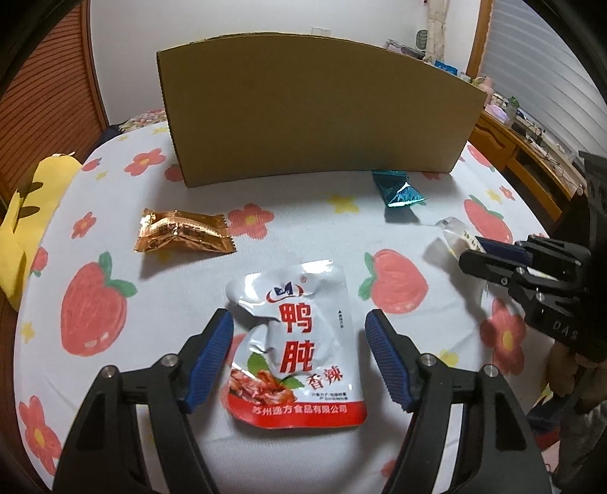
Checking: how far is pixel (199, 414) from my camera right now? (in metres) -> 0.088m
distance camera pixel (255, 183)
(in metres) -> 0.192m
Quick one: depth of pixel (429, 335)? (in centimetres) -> 12.4cm
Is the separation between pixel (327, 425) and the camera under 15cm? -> yes
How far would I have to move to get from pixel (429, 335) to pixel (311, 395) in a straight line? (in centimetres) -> 8.4cm
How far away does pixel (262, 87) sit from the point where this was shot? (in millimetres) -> 128mm
